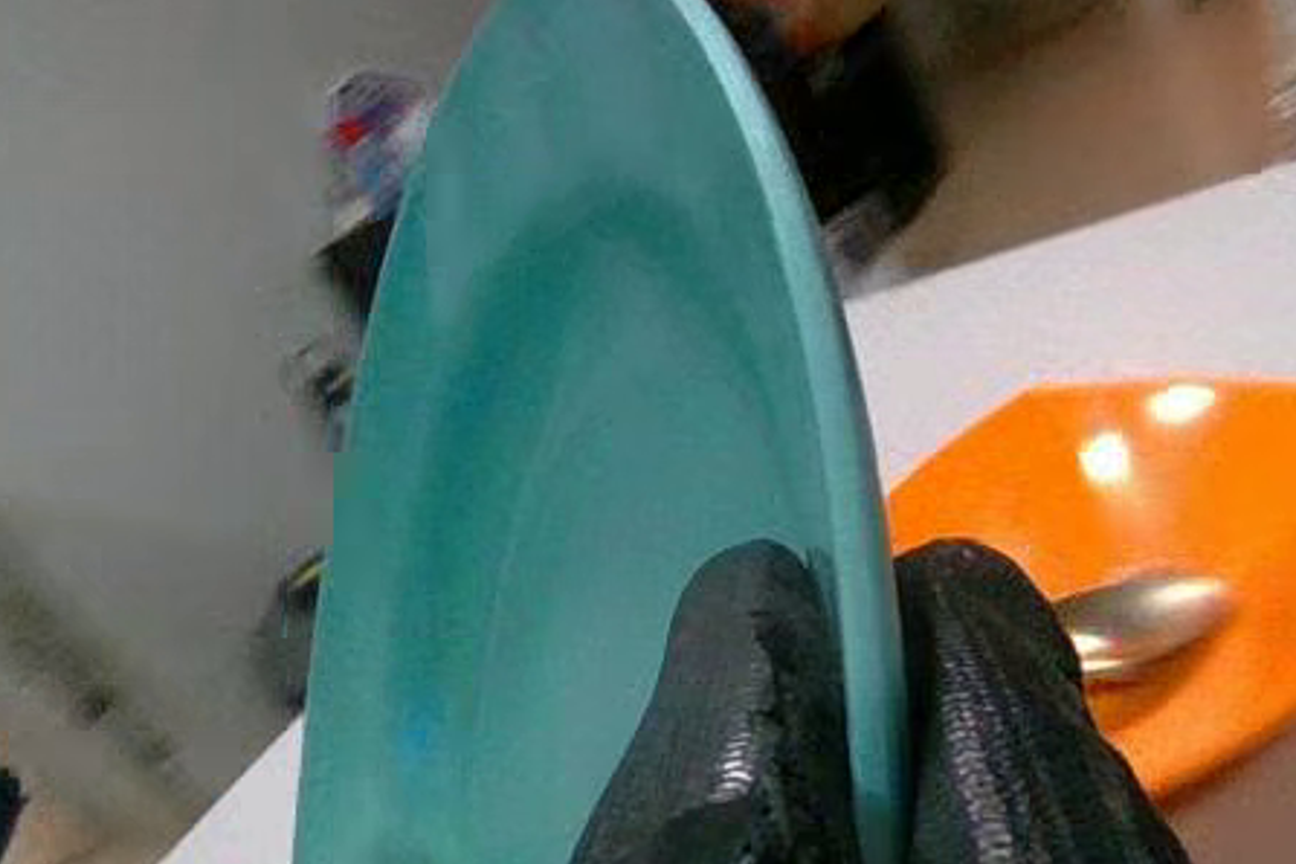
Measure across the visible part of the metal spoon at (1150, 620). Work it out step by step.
Real size ≈ 2.4 cm
Endpoints: (1135, 576), (1163, 658)
Size in the image = √((1163 - 1135)² + (658 - 576)²) = 87 px
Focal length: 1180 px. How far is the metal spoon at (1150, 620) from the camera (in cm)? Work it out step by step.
Distance from the camera = focal length · real size / size in the image = 1180 · 2.4 / 87 = 32.6 cm
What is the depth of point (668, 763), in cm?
6.7
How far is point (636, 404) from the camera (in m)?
0.158
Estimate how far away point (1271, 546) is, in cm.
32.3
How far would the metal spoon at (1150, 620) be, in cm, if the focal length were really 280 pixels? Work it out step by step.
Distance from the camera = focal length · real size / size in the image = 280 · 2.4 / 87 = 7.7 cm
